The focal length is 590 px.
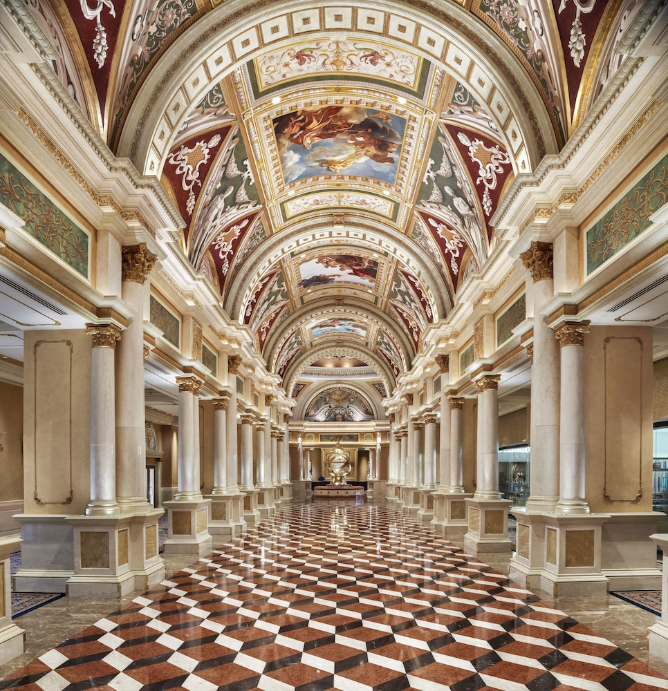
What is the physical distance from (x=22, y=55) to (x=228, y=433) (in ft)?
42.0

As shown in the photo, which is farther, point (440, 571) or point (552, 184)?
point (440, 571)

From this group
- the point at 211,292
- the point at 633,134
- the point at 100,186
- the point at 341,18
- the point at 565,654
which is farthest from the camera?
the point at 211,292

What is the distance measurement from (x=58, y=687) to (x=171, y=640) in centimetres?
147

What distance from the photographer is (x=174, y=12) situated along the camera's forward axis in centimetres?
882

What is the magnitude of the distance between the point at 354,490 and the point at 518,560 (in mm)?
28340

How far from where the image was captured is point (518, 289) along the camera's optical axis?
11.4m

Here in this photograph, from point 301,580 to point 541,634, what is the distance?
14.4 ft

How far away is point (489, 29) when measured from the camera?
30.1 ft

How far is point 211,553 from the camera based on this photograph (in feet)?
42.2

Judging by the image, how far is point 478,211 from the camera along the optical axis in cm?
1322

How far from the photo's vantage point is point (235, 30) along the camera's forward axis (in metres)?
9.49

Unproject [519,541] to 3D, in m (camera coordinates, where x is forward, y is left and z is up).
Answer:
(9.38, -2.95, -3.12)

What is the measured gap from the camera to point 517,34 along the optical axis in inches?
349

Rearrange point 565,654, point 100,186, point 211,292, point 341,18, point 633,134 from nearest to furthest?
point 565,654, point 633,134, point 100,186, point 341,18, point 211,292

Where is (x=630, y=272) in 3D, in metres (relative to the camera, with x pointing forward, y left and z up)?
(6.84, -3.44, 0.85)

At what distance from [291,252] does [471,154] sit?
9.88 metres

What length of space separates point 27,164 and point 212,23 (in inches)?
168

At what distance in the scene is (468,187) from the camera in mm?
13125

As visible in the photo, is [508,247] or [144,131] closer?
[144,131]

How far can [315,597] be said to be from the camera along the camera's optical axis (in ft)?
27.5

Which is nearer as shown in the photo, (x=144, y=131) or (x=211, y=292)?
(x=144, y=131)

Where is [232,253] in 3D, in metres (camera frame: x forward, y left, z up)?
(17.19, 2.95, 2.69)
